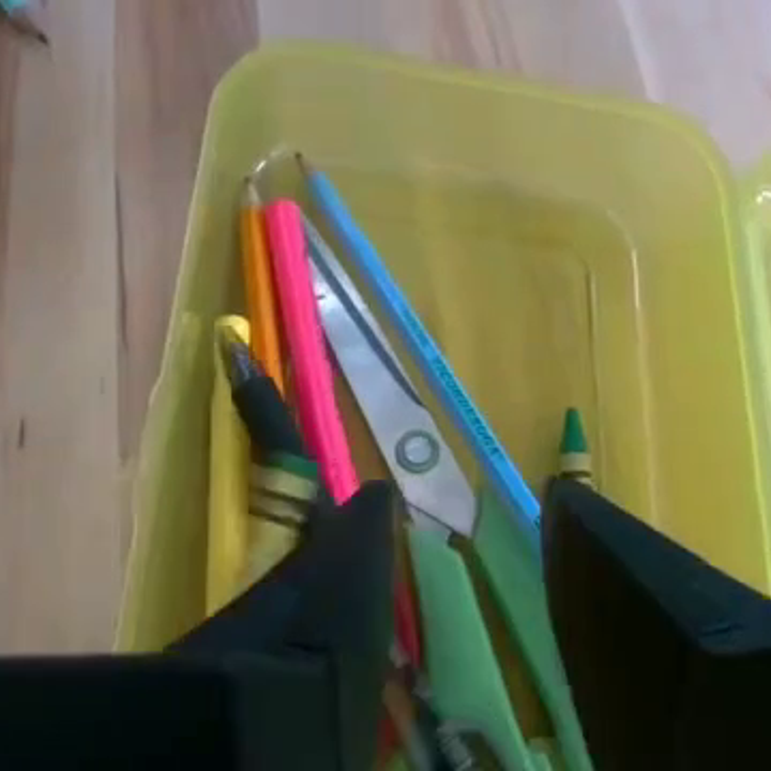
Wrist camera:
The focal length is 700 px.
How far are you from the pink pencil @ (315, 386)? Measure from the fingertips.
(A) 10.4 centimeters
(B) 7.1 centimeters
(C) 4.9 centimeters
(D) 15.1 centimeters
B

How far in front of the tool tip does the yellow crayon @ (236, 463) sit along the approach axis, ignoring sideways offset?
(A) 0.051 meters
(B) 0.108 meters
A

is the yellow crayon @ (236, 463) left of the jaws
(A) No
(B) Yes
B

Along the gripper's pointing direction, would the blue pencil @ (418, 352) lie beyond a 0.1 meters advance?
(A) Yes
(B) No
B

